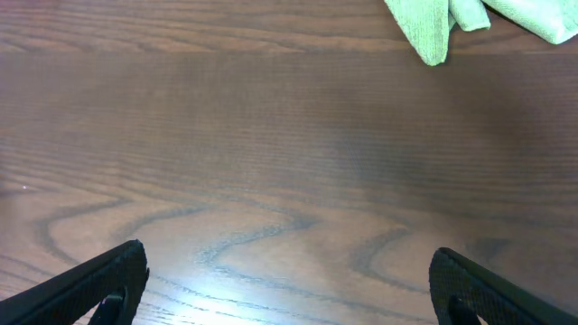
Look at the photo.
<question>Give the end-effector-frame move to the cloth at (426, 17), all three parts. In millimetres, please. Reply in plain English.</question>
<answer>Shift 130 mm right, 81 mm up and 234 mm forward.</answer>
